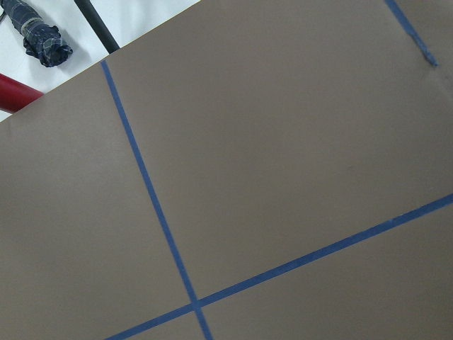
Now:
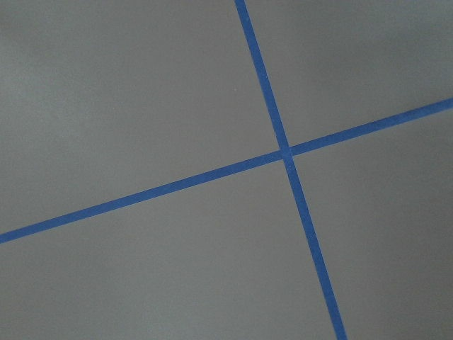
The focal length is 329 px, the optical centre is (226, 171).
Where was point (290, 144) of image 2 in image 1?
[198, 298]
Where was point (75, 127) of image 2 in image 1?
[50, 293]
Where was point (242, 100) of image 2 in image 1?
[161, 265]
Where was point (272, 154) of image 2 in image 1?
[185, 307]
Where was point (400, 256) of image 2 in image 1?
out of view
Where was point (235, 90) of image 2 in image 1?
[155, 257]
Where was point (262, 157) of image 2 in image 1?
[179, 309]
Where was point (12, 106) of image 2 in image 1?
[9, 280]
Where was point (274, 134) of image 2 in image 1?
[186, 290]
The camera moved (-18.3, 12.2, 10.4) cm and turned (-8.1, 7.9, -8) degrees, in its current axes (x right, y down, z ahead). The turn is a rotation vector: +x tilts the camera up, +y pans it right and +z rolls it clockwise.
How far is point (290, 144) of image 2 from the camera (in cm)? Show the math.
Same point in image 1: (198, 298)
Lens distortion: small
With the camera's turn undone = (198, 298) rotated by (8.1, -7.9, 8) degrees = (140, 241)
Parallax in x = 140 − 290 = -150 px
Pixels from centre = 140 − 226 = -86 px
Depth = (focal length × move right − pixels from centre × move ahead) ÷ parallax = (329 × (-18.3) − (-86) × 10.4) ÷ (-150) = (-6020.7 − (-894.4)) ÷ (-150) = -5126.3 ÷ (-150) = 34.2 cm
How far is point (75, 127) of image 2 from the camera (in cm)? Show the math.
Same point in image 1: (50, 293)
Lens distortion: small
With the camera's turn undone = (50, 293) rotated by (8.1, -7.9, 8) degrees = (-18, 221)
Parallax in y = 221 − 127 = 94 px
Pixels from centre = 221 − 171 = 50 px
Depth = (focal length × move down − pixels from centre × move ahead) ÷ parallax = (329 × 12.2 − 50 × 10.4) ÷ 94 = (4013.8 − 520) ÷ 94 = 3493.8 ÷ 94 = 37.2 cm
